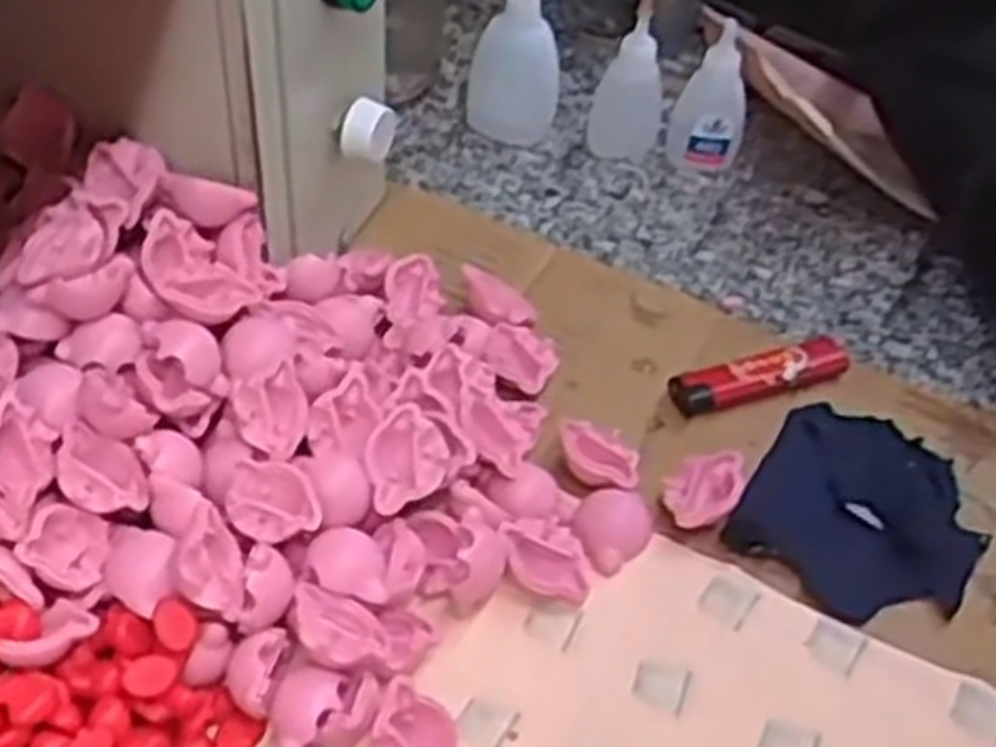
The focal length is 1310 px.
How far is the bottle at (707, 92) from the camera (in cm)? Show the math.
Opposite edges: (728, 19), (696, 170)
True span ~ 7.4 cm
Apparent span = sqrt((728 - 696)**2 + (170 - 19)**2) = 154 px
Distance = focal length * true span / apparent span = 1310 * 7.4 / 154 = 62.9 cm
